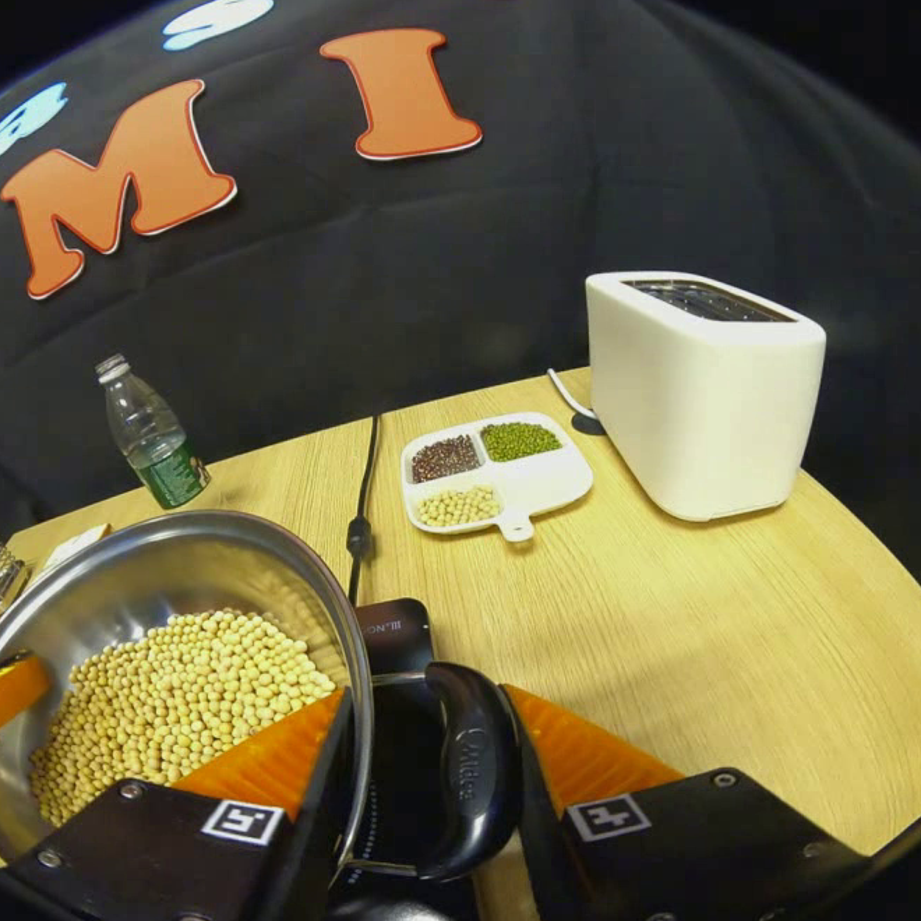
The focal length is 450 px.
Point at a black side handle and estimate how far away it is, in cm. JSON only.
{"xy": [482, 764], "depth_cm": 9.2}
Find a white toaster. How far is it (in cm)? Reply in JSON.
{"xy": [705, 355], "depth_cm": 18.9}
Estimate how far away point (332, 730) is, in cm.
10.7
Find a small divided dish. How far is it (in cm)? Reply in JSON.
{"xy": [537, 480], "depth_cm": 33.7}
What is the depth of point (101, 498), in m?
0.658
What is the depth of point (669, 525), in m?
0.277
